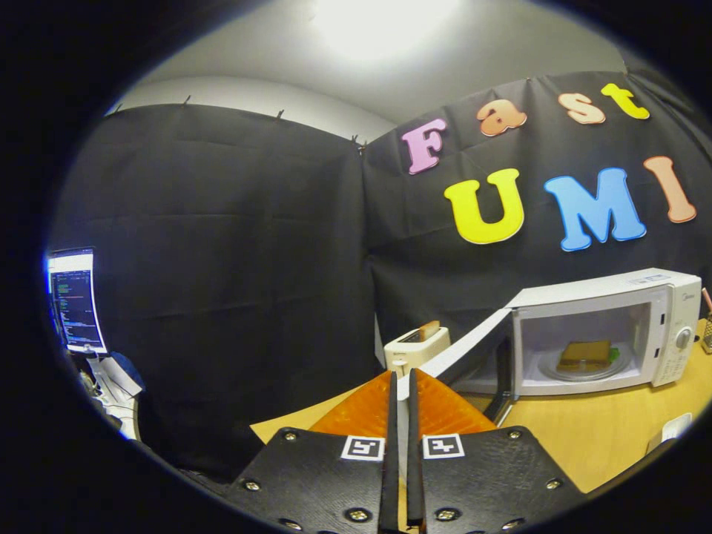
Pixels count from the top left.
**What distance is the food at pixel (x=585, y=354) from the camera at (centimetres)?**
29.9cm

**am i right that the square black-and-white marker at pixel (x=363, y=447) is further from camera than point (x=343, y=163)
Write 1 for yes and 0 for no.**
0

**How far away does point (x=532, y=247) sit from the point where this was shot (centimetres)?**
65.9cm

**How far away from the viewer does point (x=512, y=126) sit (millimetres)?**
667mm

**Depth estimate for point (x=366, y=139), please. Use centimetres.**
137.9cm

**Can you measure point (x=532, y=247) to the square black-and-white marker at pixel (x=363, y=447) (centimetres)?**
85.3cm

